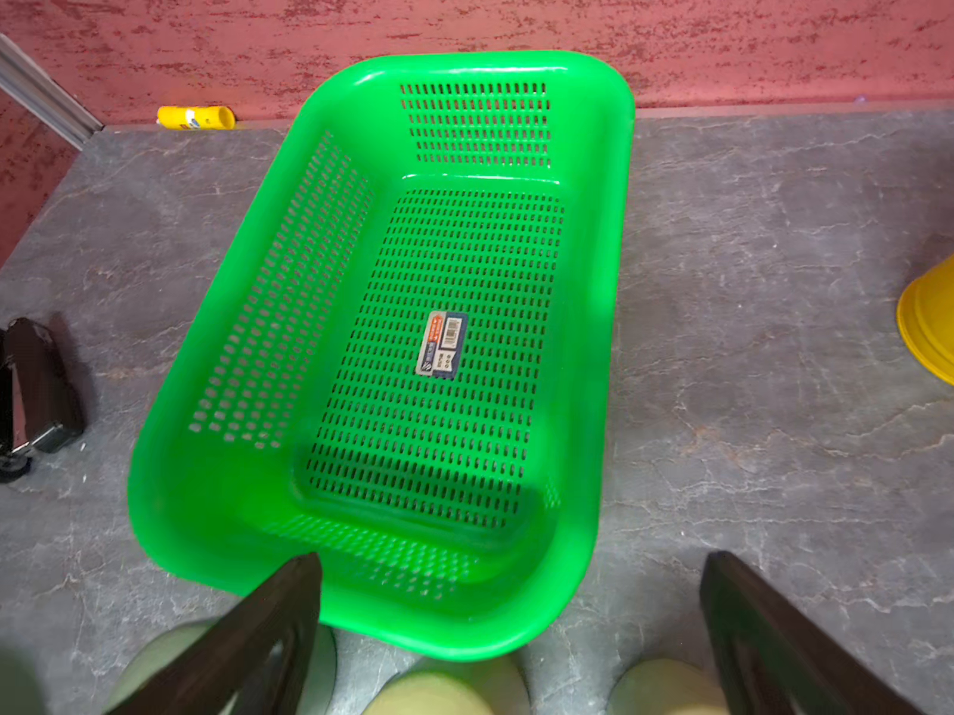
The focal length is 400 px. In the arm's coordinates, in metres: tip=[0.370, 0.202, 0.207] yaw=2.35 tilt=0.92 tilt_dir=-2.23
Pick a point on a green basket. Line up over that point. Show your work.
Green basket: pixel (441, 195)
Where the gripper would land: (542, 569)
Gap right in the image ≈ -0.097 m
Gap up in the image ≈ 0.308 m
Image right, in the arm's axes = (cos(yaw), sin(yaw)) = (cos(2.35), sin(2.35)) = (-0.703, 0.711)
Image up, in the arm's axes = (-sin(yaw), cos(yaw)) = (-0.711, -0.703)
Move = gap right × image right + gap up × image up = -0.097 × (-0.703, 0.711) + 0.308 × (-0.711, -0.703) = (-0.151, -0.285) m
Goal = tip + move = (0.370, 0.202) + (-0.151, -0.285) = (0.219, -0.083) m
Length of the move = √((-0.151)² + (-0.285)²) = 0.323 m
Lined up already (within 0.02 m)? 0.323 ≥ 0.02, so no
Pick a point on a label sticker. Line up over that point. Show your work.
Label sticker: pixel (437, 363)
Where the gripper would land: (542, 569)
Gap right in the image ≈ -0.089 m
Gap up in the image ≈ 0.139 m
Image right, in the arm's axes = (cos(yaw), sin(yaw)) = (cos(2.35), sin(2.35)) = (-0.703, 0.711)
Image up, in the arm's axes = (-sin(yaw), cos(yaw)) = (-0.711, -0.703)
Move = gap right × image right + gap up × image up = -0.089 × (-0.703, 0.711) + 0.139 × (-0.711, -0.703) = (-0.036, -0.161) m
Goal = tip + move = (0.370, 0.202) + (-0.036, -0.161) = (0.334, 0.041) m
Length of the move = √((-0.036)² + (-0.161)²) = 0.165 m
Lined up already (within 0.02 m)? 0.165 ≥ 0.02, so no
